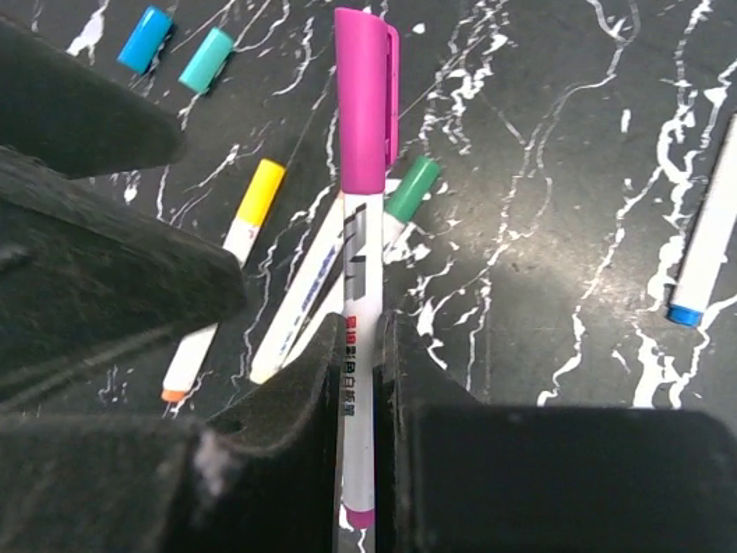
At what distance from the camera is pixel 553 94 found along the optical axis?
239 millimetres

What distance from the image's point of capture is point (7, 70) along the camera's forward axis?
146mm

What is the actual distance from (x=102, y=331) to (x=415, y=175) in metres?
0.171

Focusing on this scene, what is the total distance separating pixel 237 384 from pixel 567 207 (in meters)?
0.174

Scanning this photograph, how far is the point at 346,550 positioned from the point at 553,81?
0.235m

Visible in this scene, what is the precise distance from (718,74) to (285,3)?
200 millimetres

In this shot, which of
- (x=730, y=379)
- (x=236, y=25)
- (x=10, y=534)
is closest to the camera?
(x=10, y=534)

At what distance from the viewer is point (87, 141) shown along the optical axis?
6.41 inches

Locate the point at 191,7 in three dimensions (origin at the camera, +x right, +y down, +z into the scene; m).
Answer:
(-0.087, -0.133, 0.270)

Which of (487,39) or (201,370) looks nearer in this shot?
(487,39)

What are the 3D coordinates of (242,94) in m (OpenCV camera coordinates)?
(-0.061, -0.088, 0.266)

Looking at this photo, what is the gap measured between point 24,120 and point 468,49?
0.179 meters

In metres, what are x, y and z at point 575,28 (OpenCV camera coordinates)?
(0.093, -0.111, 0.237)

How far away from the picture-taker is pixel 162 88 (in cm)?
27.4

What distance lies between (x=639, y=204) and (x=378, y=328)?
0.506ft

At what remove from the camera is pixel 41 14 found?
286mm

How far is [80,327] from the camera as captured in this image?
0.089m

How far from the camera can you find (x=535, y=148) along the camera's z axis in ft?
0.791

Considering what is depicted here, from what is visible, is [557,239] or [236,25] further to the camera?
[236,25]

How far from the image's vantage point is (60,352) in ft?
0.294

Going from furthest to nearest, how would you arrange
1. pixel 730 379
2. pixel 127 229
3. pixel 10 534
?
pixel 730 379
pixel 127 229
pixel 10 534

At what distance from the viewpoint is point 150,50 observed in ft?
0.885

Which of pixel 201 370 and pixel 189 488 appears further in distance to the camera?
pixel 201 370
